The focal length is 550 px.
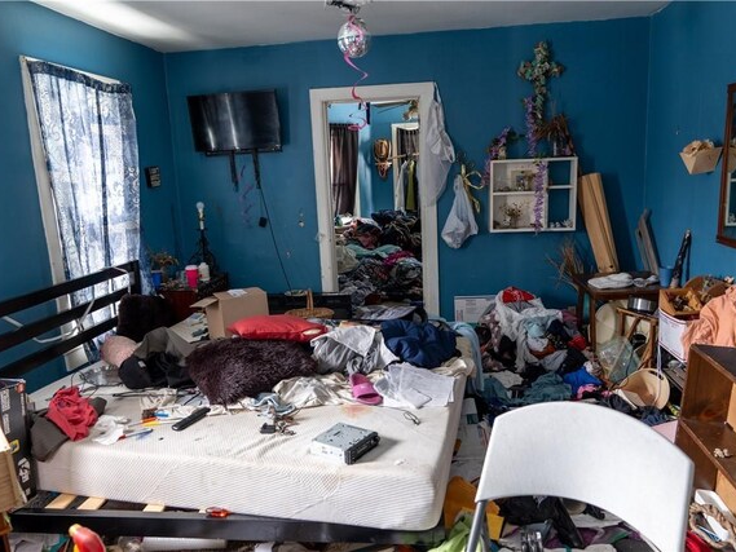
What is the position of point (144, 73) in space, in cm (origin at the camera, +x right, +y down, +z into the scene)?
(-170, -154, 419)

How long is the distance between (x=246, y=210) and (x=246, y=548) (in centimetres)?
309

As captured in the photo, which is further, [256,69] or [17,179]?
[256,69]

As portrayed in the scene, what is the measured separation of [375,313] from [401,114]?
4.95 m

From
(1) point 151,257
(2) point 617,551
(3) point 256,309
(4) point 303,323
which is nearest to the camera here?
(2) point 617,551

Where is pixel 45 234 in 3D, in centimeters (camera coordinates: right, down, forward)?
(-181, -23, 311)

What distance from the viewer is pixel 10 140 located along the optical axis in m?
2.90

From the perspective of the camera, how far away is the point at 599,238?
4.07m

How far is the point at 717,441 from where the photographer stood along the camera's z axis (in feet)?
6.23

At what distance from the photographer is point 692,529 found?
1.89 meters

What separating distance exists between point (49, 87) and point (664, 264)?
4014 mm

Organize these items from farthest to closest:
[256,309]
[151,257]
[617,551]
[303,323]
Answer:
1. [151,257]
2. [256,309]
3. [303,323]
4. [617,551]

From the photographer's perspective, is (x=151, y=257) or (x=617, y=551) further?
(x=151, y=257)

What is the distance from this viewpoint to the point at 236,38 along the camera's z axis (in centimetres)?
408

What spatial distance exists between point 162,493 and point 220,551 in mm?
309

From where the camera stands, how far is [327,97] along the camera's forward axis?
4.32 meters

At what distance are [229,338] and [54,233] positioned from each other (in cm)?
121

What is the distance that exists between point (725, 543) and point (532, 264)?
8.99ft

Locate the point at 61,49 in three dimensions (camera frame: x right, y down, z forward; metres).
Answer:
(-1.82, -1.34, 3.28)

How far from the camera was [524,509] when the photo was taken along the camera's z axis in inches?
82.5

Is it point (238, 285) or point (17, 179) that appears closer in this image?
point (17, 179)

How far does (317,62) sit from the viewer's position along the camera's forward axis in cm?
429

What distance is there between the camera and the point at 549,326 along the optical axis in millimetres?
3781
